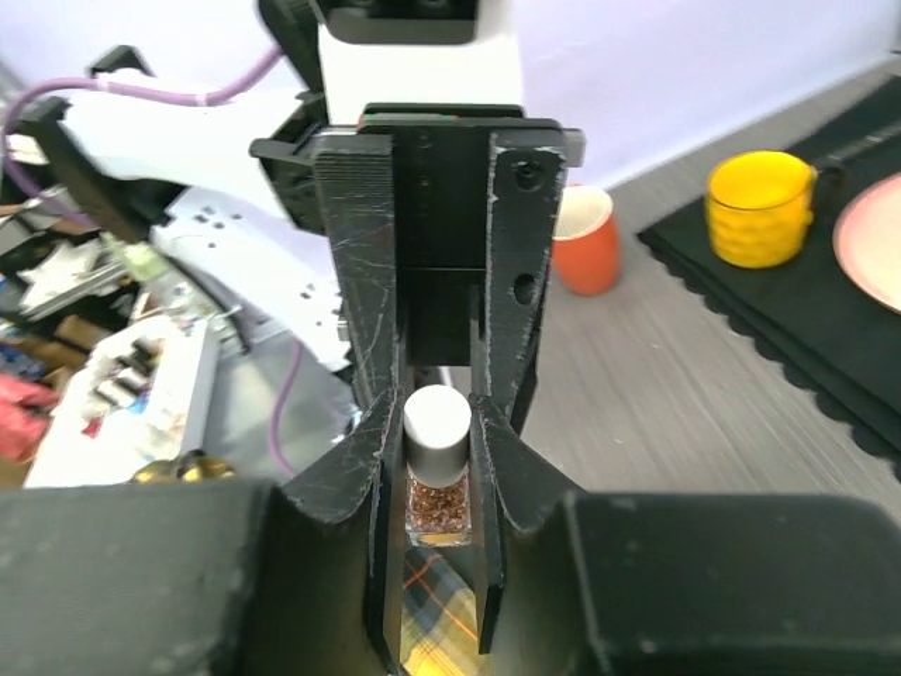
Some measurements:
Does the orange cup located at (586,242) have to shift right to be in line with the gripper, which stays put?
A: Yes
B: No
B

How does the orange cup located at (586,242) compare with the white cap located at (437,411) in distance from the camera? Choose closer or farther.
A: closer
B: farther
B

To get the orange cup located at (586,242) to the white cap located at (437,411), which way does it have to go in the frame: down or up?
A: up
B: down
B

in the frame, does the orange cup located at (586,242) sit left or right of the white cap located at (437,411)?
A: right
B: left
A

